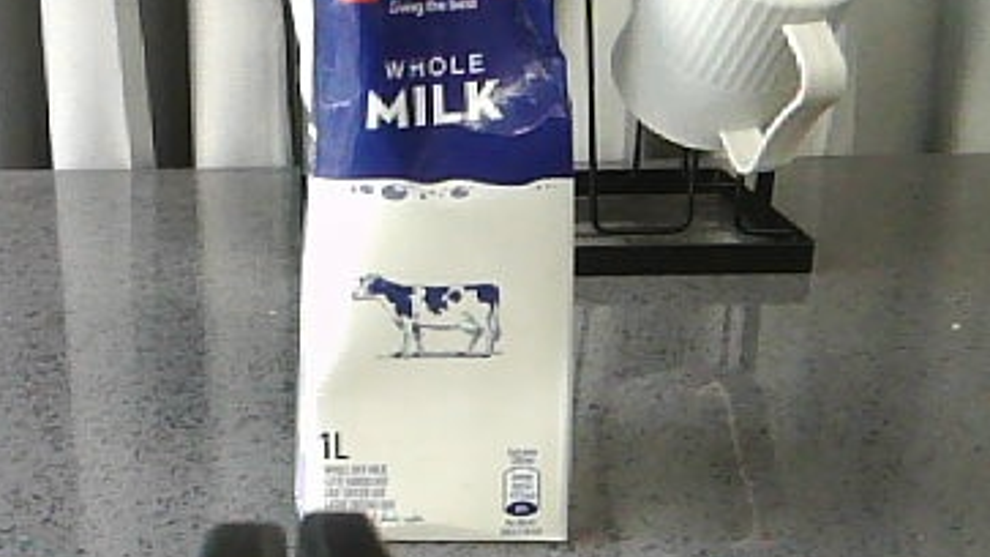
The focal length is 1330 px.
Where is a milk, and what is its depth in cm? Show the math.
Location: (440, 167)
Edge pixels: (307, 167), (572, 165)
Size in the image = √((572 - 307)² + (167 - 165)²) = 265 px
Physical size ≈ 6.6 cm
Depth = focal length × physical size / size in the image = 1330 × 6.6 / 265 = 33.1 cm
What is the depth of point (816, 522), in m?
0.383
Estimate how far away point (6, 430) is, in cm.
45.0
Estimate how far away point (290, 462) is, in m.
0.421
